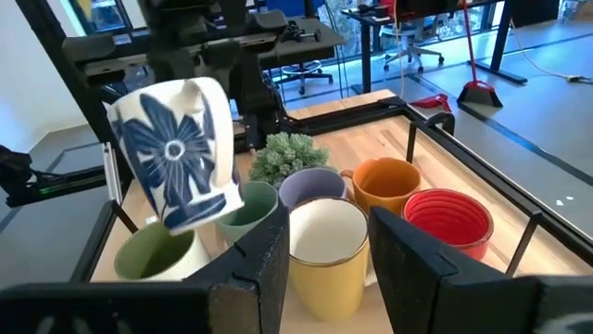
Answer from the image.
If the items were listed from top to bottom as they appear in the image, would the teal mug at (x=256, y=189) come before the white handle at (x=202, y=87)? no
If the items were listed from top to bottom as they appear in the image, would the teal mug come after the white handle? yes
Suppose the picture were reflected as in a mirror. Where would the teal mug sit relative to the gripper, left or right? right
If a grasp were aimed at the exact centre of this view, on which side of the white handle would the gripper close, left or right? right
